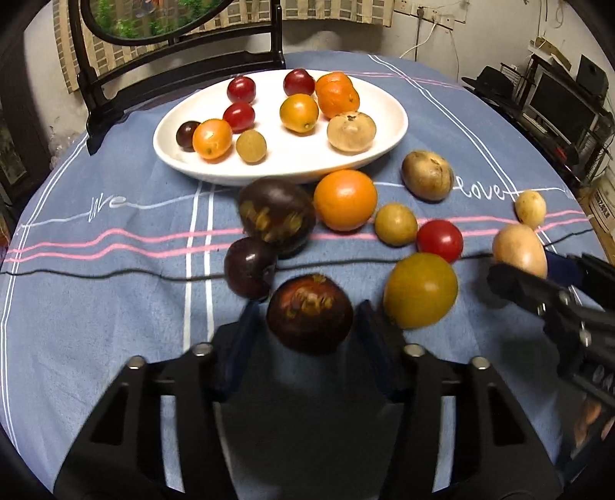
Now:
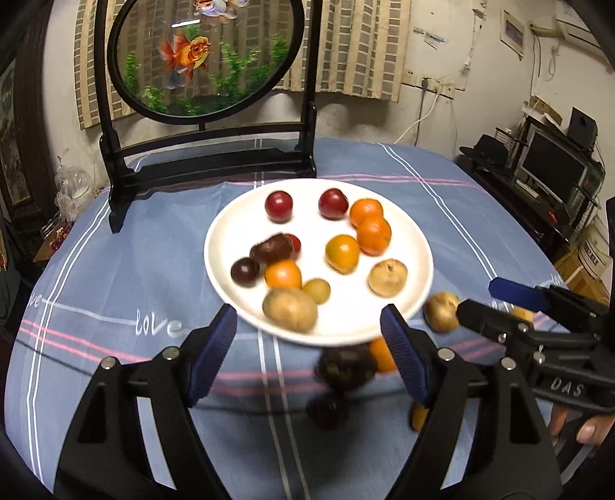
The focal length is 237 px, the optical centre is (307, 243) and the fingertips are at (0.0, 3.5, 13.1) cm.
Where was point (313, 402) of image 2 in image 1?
[232, 248]
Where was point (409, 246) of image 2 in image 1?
[382, 113]
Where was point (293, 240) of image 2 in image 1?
[245, 107]
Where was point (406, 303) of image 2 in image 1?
[371, 154]
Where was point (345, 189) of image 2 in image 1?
[313, 72]
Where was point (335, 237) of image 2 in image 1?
[289, 98]
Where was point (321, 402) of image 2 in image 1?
[240, 248]
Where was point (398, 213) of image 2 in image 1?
[370, 88]
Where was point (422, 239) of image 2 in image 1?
[396, 104]
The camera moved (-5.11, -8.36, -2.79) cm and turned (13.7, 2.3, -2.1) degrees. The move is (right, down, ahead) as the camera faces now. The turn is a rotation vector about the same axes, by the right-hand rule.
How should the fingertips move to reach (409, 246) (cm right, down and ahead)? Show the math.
In image 1: (382, 113)
Lens distortion: too large to triangulate
Depth by eye ~ 27.5 cm
Right of the camera ~ 12.6 cm
Down from the camera ~ 0.4 cm
From the fingertips = (right, down, depth) - fingertips = (12.6, 0.4, 27.5) - (0.0, 3.5, 13.1) = (12.6, -3.1, 14.4) cm
Would closing now pinch that exact spot? no
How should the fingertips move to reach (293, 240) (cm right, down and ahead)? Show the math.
In image 1: (245, 107)
Lens distortion: too large to triangulate
Depth by eye ~ 25.2 cm
Right of the camera = (x - centre x) * depth / focal length = (293 - 307) * 25.2 / 237 = -1.5 cm
Down from the camera = (y - centre y) * depth / focal length = (240 - 243) * 25.2 / 237 = -0.3 cm
From the fingertips = (right, down, depth) - fingertips = (-1.5, -0.3, 25.2) - (0.0, 3.5, 13.1) = (-1.5, -3.8, 12.1) cm
Would closing now pinch that exact spot? no
